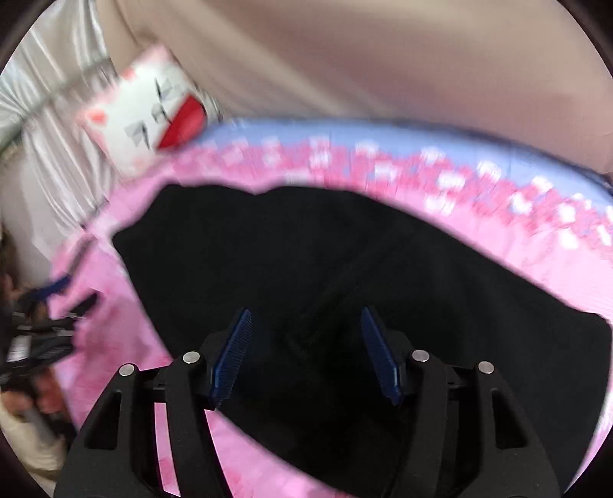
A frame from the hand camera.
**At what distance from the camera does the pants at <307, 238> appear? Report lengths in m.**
0.210 metres

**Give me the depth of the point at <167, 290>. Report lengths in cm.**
21.2 centimetres

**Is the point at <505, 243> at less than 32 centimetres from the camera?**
Yes

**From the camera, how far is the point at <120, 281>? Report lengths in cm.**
26.0 centimetres

